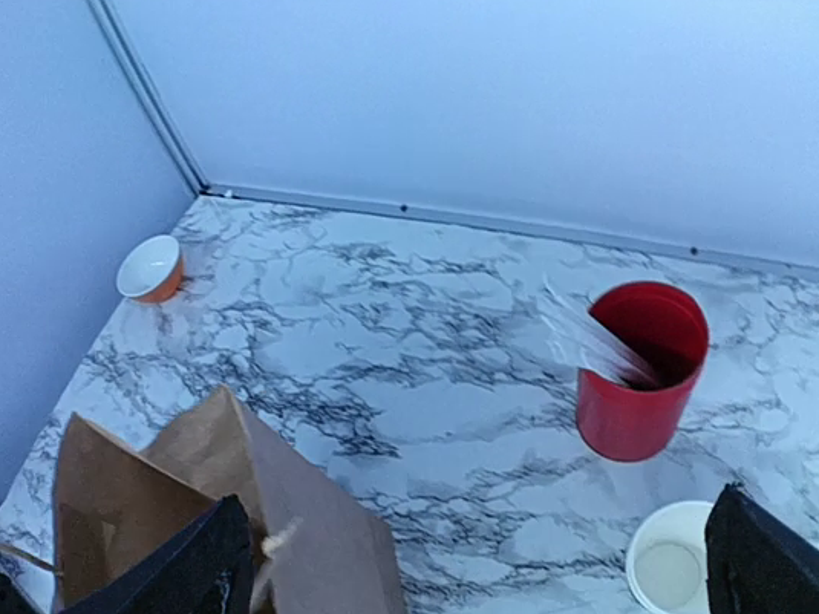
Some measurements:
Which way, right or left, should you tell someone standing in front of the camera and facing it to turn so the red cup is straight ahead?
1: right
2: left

2

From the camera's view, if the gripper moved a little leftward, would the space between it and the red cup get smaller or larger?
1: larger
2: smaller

1

